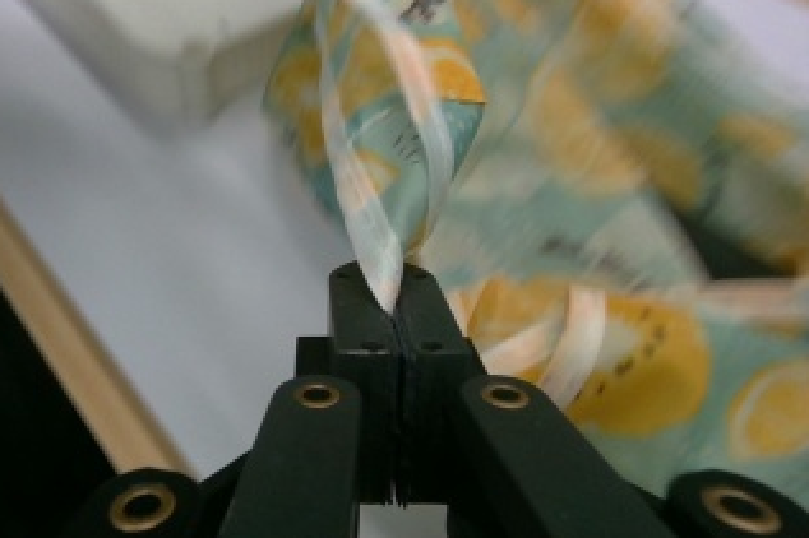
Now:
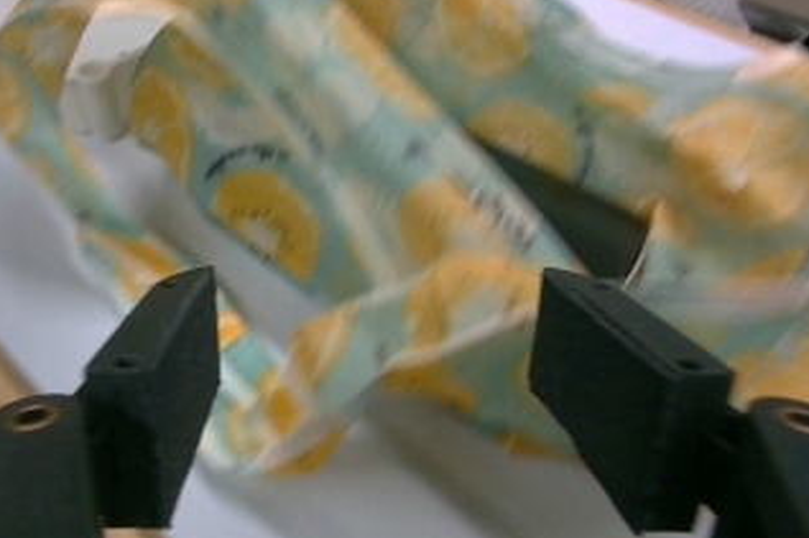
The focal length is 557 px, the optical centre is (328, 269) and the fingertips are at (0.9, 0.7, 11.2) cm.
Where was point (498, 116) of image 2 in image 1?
[625, 137]
